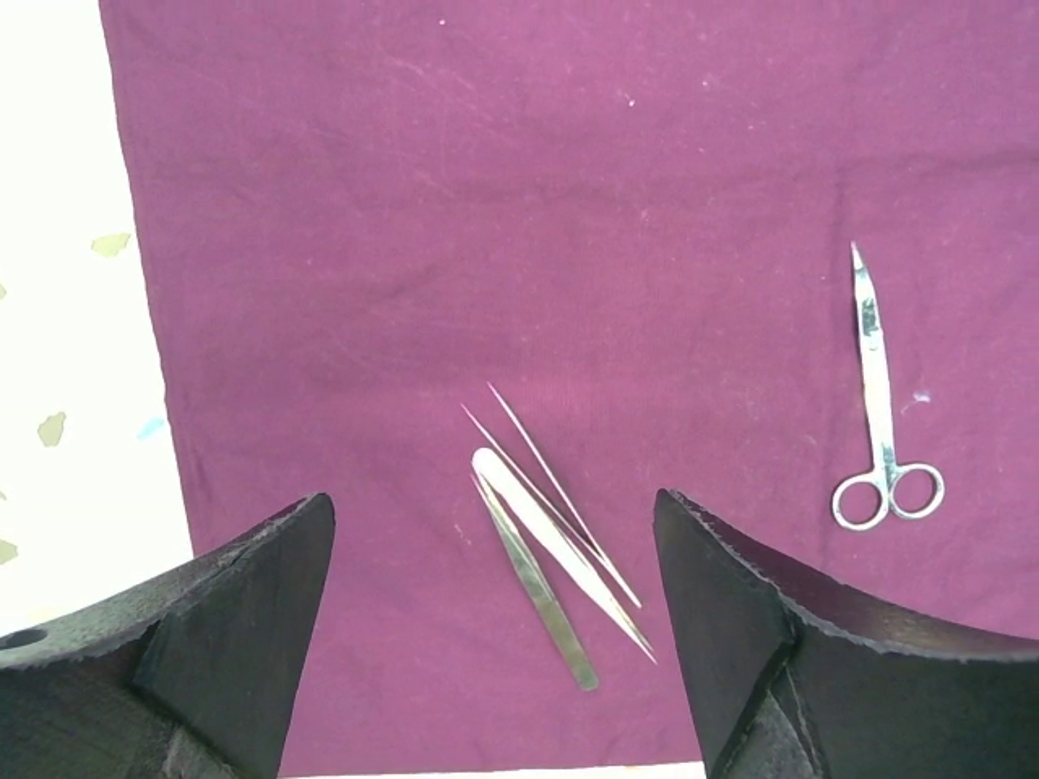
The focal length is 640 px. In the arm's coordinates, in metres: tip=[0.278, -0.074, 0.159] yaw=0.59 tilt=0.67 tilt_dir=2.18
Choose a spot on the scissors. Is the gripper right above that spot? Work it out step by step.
Scissors: at (885, 474)
Going straight down, the gripper lands at: (512, 395)
Gap right in the picture ≈ 0.177 m
Gap up in the picture ≈ -0.037 m
Picture right, in the arm's axes = (cos(yaw), sin(yaw)) = (cos(0.59), sin(0.59)) = (0.831, 0.556)
Picture up, in the arm's axes = (-sin(yaw), cos(yaw)) = (-0.556, 0.831)
Move = gap right × picture right + gap up × picture up = 0.177 × (0.831, 0.556) + (-0.037) × (-0.556, 0.831) = (0.168, 0.068) m
Goal = tip + move = (0.278, -0.074) + (0.168, 0.068) = (0.446, -0.006) m
Distance to move = √(0.168² + 0.068²) = 0.181 m
Lined up (within 0.02 m)? 0.181 ≥ 0.02, so no
